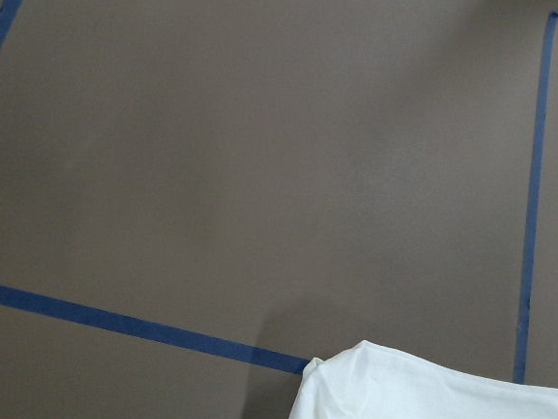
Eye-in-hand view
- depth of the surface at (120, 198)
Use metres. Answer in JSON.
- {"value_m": 0.27}
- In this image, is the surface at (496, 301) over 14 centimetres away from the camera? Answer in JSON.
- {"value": true}
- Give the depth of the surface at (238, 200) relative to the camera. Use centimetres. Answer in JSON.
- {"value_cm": 29}
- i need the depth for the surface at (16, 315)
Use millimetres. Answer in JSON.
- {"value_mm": 246}
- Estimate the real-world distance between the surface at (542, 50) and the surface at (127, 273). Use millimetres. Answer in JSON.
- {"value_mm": 388}
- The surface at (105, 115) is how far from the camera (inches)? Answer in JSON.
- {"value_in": 11}
